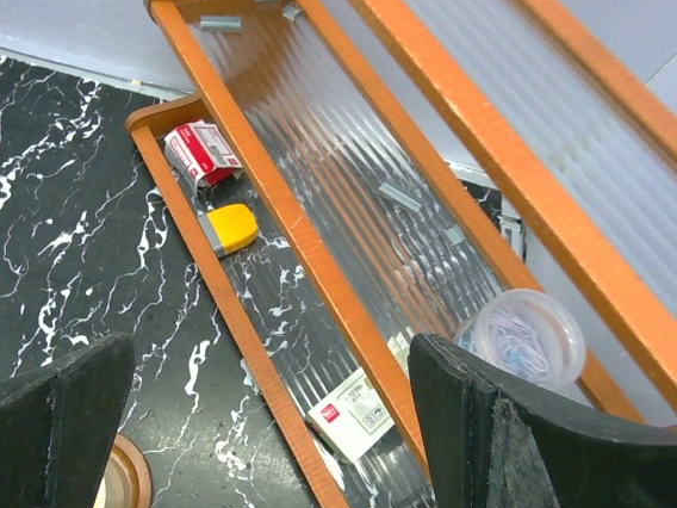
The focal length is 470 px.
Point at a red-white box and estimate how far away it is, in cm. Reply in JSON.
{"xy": [198, 152], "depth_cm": 48.3}
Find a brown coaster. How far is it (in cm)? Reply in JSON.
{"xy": [124, 453], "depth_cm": 38.0}
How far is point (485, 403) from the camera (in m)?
0.09
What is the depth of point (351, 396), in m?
0.39
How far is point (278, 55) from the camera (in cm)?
40.2
